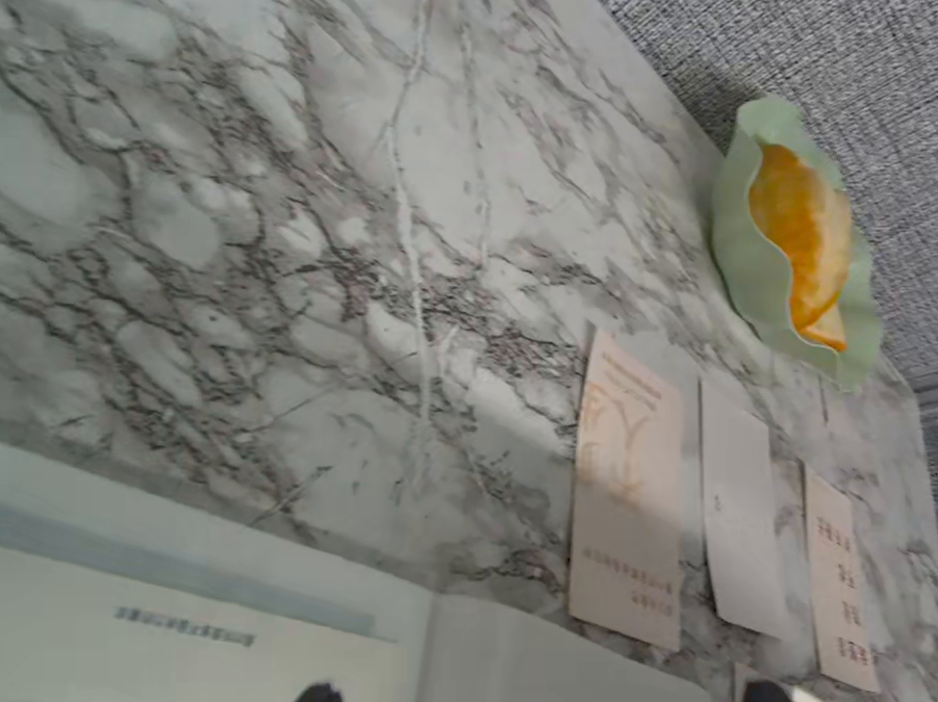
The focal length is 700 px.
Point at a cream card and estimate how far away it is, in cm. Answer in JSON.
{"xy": [630, 409], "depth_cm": 39.4}
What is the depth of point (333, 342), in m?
0.26
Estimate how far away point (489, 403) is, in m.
0.32
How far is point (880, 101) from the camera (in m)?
0.60
